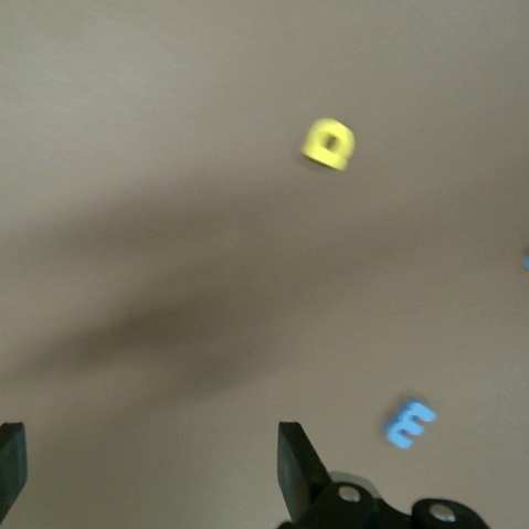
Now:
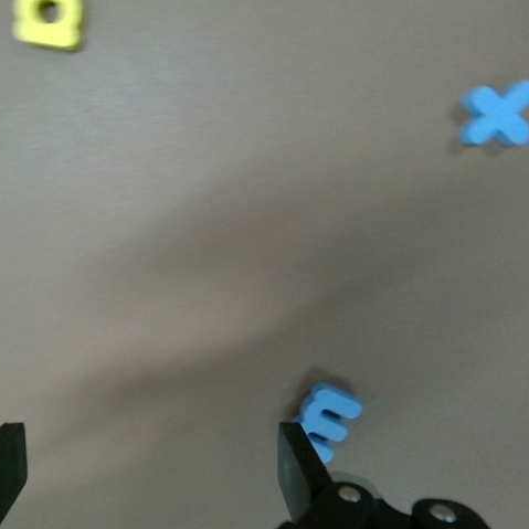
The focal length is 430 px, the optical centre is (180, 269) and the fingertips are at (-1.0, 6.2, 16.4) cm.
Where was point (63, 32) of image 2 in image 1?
[335, 158]
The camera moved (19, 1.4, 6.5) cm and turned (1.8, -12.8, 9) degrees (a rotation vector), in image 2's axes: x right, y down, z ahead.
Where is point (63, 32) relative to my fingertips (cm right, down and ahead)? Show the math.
Match in image 1: (335, 158)
Lens distortion: small
Corrected for the turn = (335, 158) rotated by (-1.8, 12.8, -9) degrees = (431, 128)
Parallax in x = 431 - 63 = 368 px
Pixels from centre = 431 - 180 = 251 px
Depth = (focal length * move right - pixels from centre * move ahead) / parallax = (430 * 19 - 251 * 6.5) / 368 = (8170 - 1631.5) / 368 = 6538.5 / 368 = 17.8 cm
Right of the camera = (x - centre x) * depth / focal length = (63 - 180) * 17.8 / 430 = -4.8 cm
Down from the camera = (y - centre y) * depth / focal length = (32 - 269) * 17.8 / 430 = -9.8 cm
From the fingertips = (right, down, depth) - fingertips = (-4.8, -9.8, 17.8) - (-1.0, 6.2, 16.4) = (-3.8, -16.0, 1.4) cm
Between the fingers? no
